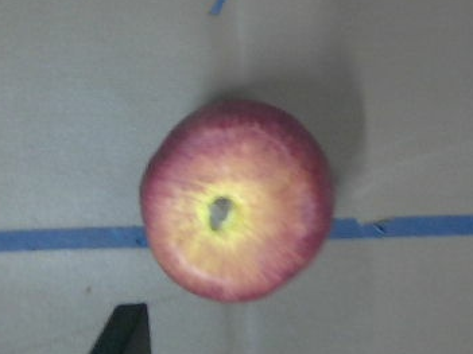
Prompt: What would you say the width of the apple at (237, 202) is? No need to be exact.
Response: 7cm

